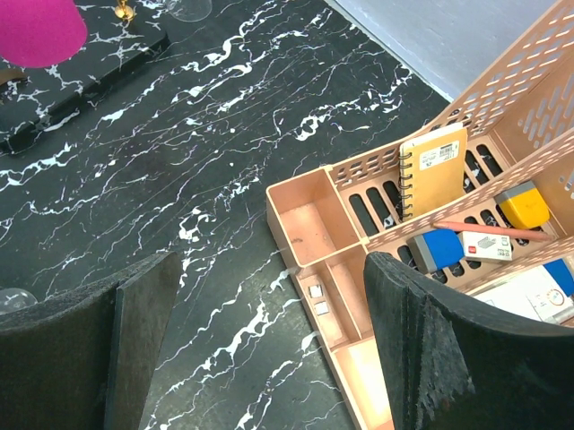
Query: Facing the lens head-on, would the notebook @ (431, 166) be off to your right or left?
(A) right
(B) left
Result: B
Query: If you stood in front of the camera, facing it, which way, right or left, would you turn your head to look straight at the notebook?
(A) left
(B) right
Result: A
